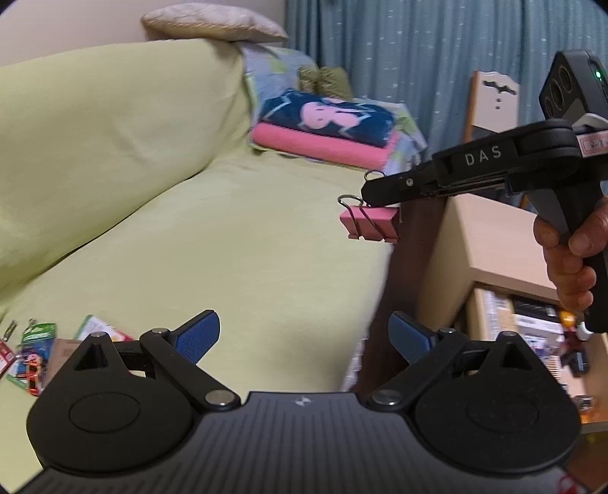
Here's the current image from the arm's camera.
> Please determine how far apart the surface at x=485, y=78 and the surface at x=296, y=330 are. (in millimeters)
Around 1692 mm.
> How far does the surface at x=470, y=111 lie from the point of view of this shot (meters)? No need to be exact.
Roughly 1.30 m from the viewpoint.
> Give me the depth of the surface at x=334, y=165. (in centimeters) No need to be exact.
Depth: 95 cm.
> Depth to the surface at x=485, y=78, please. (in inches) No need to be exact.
Maybe 45 in.
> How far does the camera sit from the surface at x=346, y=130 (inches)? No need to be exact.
I'd estimate 36 in.
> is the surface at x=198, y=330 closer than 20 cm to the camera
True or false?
True
